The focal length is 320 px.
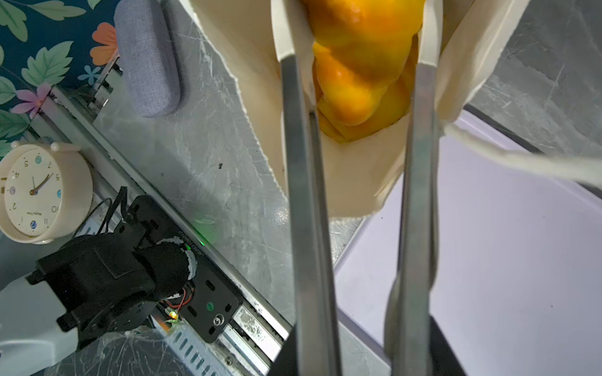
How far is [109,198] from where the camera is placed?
51.0cm

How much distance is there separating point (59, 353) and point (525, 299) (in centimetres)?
42.1

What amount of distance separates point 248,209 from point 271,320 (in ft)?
0.433

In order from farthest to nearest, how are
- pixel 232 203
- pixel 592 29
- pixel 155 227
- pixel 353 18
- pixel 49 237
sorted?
pixel 49 237 > pixel 155 227 > pixel 232 203 > pixel 592 29 > pixel 353 18

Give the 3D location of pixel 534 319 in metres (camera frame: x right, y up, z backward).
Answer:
(0.246, -0.131, -0.308)

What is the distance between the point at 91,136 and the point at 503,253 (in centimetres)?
57.6

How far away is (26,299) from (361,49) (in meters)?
0.328

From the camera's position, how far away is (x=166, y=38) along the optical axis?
0.446m

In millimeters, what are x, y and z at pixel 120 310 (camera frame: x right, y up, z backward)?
(-157, -100, -337)

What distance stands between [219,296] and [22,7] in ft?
1.372

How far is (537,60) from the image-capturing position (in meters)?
0.290

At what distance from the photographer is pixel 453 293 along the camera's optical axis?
338 millimetres

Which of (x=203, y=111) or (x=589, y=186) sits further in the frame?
(x=203, y=111)

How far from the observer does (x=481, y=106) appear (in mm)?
315

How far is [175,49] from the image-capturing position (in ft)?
1.521

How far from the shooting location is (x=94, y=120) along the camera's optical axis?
532 mm

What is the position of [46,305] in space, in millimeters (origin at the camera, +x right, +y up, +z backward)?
(-197, -84, -310)

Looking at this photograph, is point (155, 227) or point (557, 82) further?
point (155, 227)

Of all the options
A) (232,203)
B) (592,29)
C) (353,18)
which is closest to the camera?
(353,18)

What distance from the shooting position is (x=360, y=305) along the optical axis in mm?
379

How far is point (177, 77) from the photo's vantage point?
0.450 metres

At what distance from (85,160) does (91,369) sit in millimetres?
269

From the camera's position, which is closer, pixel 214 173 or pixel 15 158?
pixel 214 173
